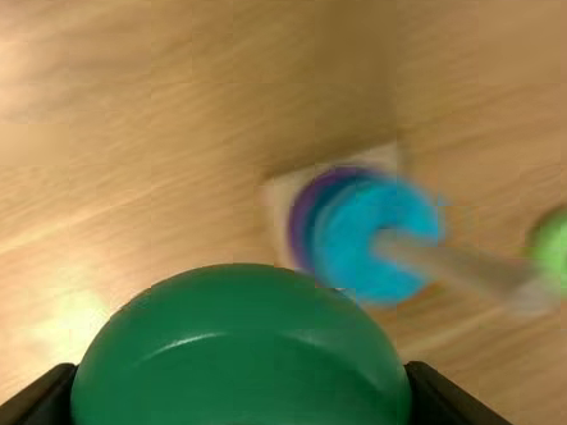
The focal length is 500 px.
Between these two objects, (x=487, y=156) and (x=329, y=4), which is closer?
(x=329, y=4)

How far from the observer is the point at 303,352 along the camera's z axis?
0.233ft

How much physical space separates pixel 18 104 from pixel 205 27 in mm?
120

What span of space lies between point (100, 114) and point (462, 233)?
0.24 meters

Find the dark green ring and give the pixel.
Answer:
[254,355]

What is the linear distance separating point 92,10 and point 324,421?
0.942 ft

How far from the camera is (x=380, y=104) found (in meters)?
0.33

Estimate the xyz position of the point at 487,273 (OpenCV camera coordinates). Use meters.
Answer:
(0.062, 0.019, 0.160)

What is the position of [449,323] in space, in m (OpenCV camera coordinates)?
(0.112, 0.075, 0.347)

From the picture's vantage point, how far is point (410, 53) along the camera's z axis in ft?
1.07

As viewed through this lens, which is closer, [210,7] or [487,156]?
[210,7]

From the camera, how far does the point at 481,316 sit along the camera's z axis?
35.1cm

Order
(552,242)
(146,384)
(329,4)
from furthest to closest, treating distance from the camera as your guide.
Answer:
1. (552,242)
2. (329,4)
3. (146,384)

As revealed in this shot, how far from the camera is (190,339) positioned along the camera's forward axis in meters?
0.07

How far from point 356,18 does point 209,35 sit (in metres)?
0.09

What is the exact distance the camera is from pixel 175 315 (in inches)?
2.85

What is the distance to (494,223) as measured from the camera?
13.67 inches

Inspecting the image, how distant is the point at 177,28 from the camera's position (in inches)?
11.73
